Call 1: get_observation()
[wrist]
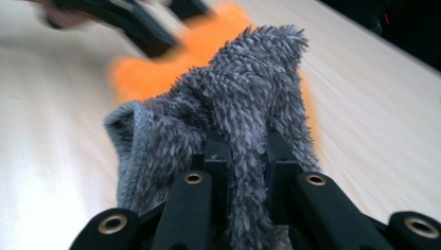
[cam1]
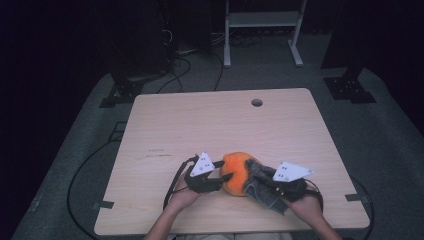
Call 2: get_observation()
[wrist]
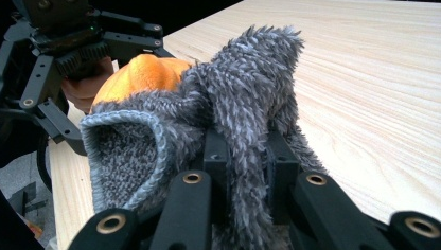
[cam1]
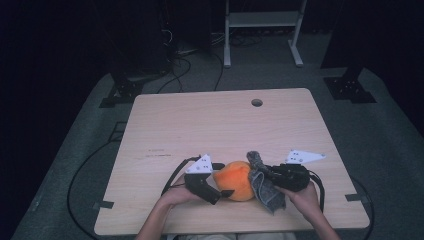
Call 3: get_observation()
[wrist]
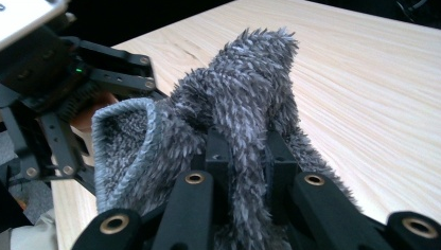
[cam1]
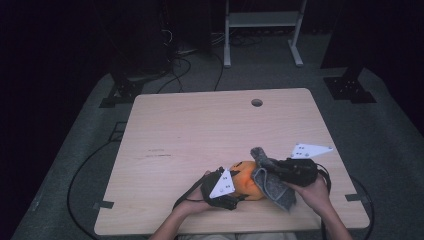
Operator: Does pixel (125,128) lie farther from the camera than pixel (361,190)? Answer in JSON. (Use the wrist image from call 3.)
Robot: {"answer": false}
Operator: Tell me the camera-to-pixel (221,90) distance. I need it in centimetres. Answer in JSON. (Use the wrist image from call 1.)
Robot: {"answer_cm": 9.0}
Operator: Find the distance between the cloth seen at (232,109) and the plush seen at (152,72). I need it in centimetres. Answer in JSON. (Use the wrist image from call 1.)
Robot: {"answer_cm": 17.7}
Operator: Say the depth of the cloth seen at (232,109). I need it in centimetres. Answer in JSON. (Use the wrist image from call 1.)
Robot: {"answer_cm": 8.7}
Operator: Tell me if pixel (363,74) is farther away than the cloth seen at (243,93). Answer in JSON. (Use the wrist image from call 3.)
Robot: {"answer": true}
